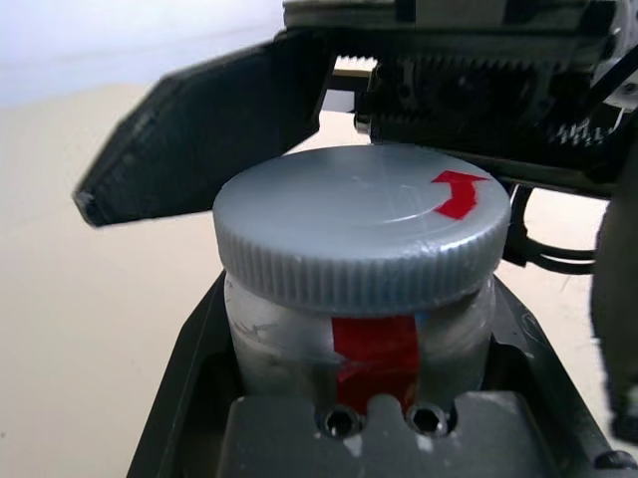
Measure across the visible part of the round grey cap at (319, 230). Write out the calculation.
Actual span ~ 5.5 cm
Edge pixels: (215, 230), (506, 230)
Span in pixels = 506 - 215 = 291 px
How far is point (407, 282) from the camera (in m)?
0.064
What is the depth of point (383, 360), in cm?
7.0
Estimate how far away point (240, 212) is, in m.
0.076
